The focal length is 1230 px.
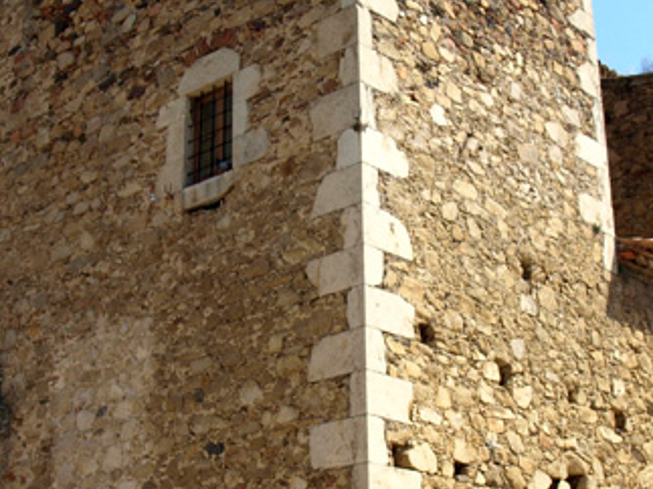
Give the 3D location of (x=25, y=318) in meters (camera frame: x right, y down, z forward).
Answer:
(-2.33, 0.57, 9.40)

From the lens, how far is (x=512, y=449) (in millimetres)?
7789

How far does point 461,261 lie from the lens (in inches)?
310

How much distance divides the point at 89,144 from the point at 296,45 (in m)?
2.15

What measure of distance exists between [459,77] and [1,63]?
14.1 feet

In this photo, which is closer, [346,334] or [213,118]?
[346,334]

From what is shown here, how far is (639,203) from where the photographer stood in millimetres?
12647

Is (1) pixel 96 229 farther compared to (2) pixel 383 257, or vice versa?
(1) pixel 96 229

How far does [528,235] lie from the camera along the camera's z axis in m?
8.55

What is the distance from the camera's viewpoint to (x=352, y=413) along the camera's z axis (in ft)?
22.5

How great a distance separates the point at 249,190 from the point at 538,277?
2.13 metres

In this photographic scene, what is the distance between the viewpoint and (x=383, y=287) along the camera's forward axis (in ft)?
23.5

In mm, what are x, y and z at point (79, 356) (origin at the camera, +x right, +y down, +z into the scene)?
(-1773, 805, 8759)

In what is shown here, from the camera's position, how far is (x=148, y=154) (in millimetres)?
8765

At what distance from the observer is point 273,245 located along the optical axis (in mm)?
7638

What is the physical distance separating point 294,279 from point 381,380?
35.8 inches

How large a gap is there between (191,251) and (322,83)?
1.45 m

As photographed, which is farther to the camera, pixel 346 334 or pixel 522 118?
pixel 522 118

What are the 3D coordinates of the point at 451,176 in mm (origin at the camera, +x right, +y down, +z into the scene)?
(816, -443, 8025)

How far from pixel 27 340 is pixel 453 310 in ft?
11.5

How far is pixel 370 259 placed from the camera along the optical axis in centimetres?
712
